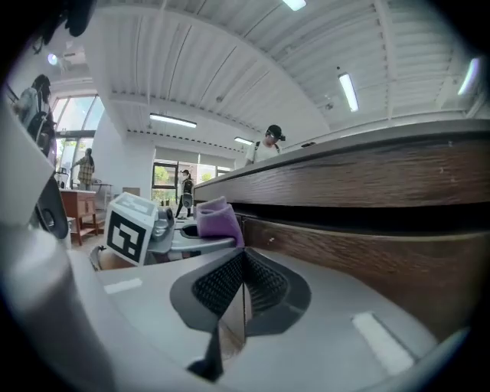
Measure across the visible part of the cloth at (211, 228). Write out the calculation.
True size ≈ 6.1 cm
Opposite edges: (198, 233), (236, 220)
Apparent size = √((236 − 198)² + (233 − 220)²) = 40 px
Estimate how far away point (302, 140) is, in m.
3.959
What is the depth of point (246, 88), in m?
1.955
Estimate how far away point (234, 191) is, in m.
0.239
